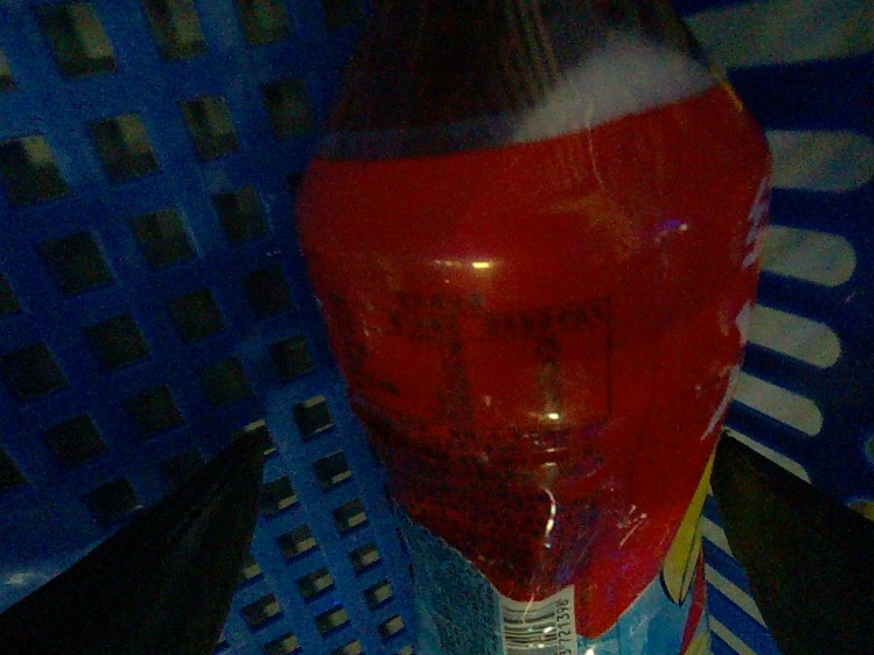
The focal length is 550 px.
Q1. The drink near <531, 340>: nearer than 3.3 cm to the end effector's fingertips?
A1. No.

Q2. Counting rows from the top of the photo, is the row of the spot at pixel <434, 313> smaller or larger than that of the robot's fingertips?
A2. Smaller.

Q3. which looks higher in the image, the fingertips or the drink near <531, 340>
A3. The drink near <531, 340>.

